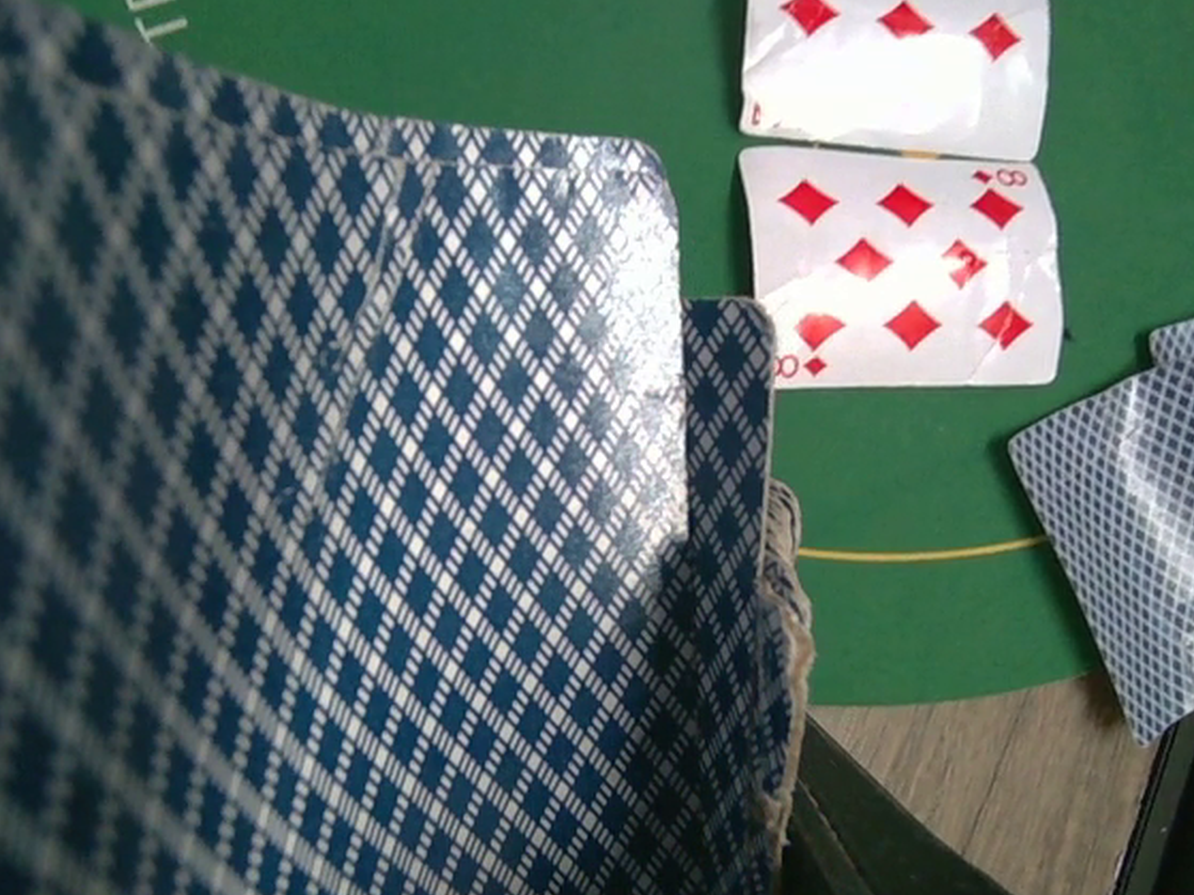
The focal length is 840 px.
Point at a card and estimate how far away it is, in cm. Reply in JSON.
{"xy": [904, 270], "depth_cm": 20.7}
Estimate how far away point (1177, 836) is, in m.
0.22
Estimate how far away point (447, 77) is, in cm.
19.6
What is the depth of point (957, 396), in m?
0.21
